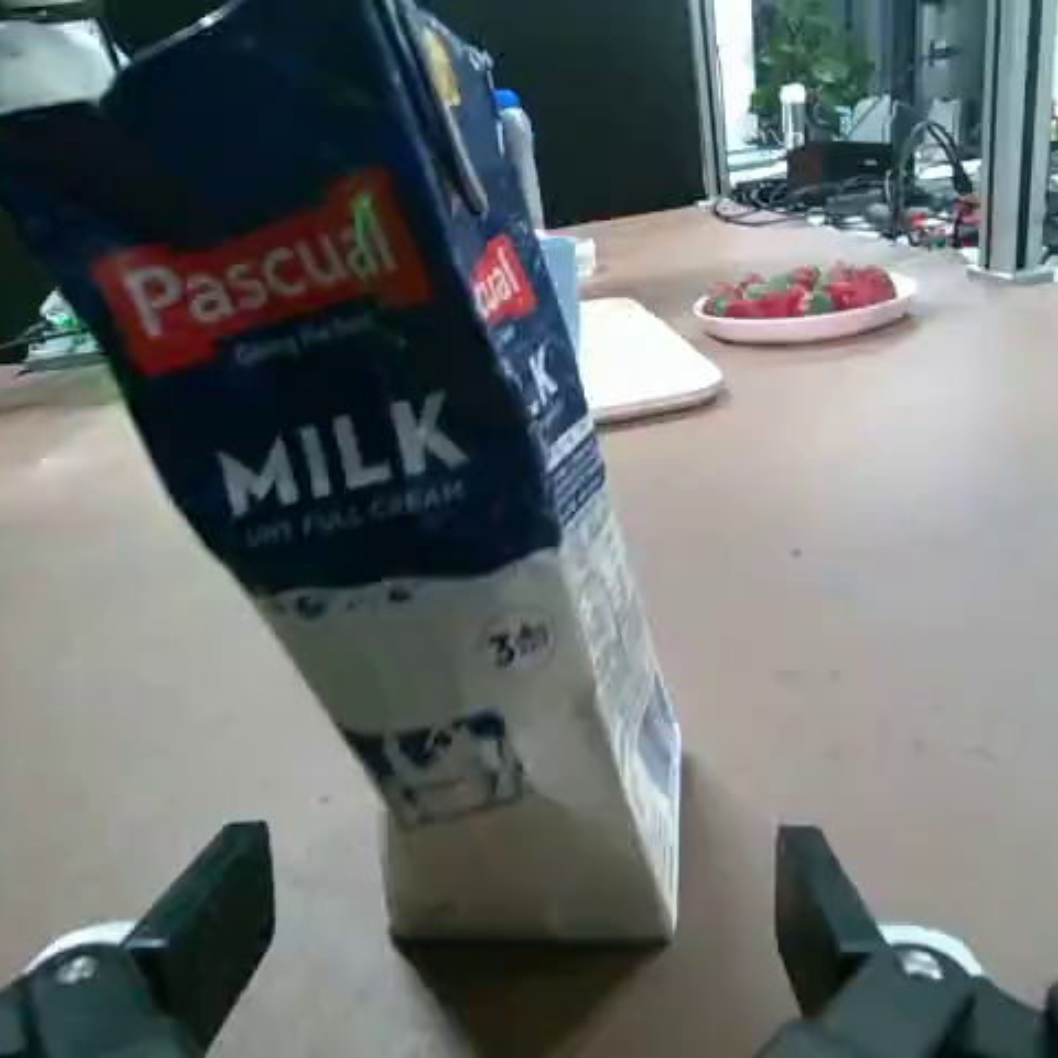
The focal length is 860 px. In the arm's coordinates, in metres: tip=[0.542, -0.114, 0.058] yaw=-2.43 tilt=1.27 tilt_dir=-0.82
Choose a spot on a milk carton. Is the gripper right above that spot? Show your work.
Milk carton: at (283, 225)
Going straight down, the gripper lands at: (578, 1038)
Offset right in the picture ≈ -0.022 m
Offset up in the picture ≈ 0.022 m
Picture right, in the arm's axes = (cos(yaw), sin(yaw)) = (cos(-2.43), sin(-2.43)) = (-0.757, -0.653)
Picture up, in the arm's axes = (-sin(yaw), cos(yaw)) = (0.653, -0.757)
Move = offset right × picture right + offset up × picture up = -0.022 × (-0.757, -0.653) + 0.022 × (0.653, -0.757) = (0.031, -0.002) m
New position = tip + move = (0.542, -0.114) + (0.031, -0.002) = (0.573, -0.116) m
Distance to move = √(0.031² + (-0.002)²) = 0.031 m
Lined up (within 0.02 m)? 0.031 ≥ 0.02, so no
